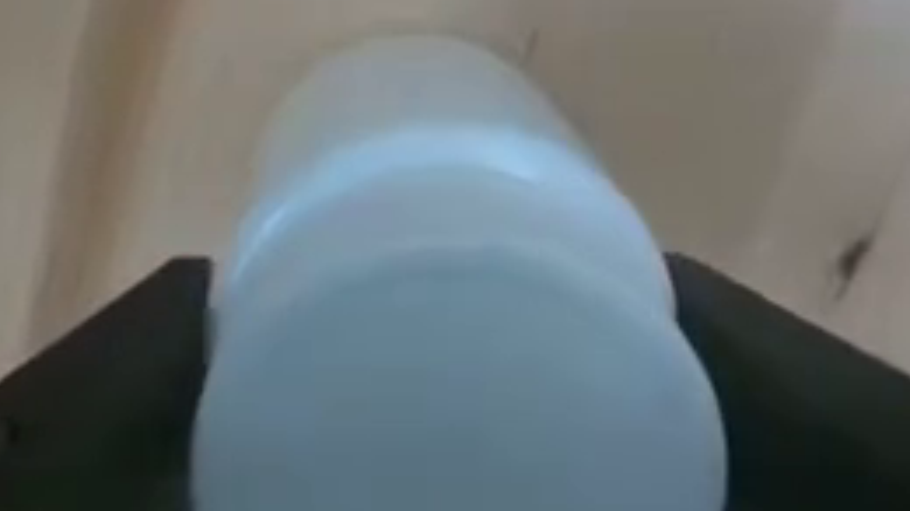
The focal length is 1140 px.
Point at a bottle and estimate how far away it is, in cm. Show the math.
Pixel: (460, 446)
Endpoints: (208, 378), (705, 378)
Size in the image = 705 - 208 = 497 px
Physical size ≈ 3.2 cm
Depth = focal length × physical size / size in the image = 1140 × 3.2 / 497 = 7.3 cm
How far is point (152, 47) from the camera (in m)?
0.141
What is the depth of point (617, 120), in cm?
13.9
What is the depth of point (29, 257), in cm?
14.8
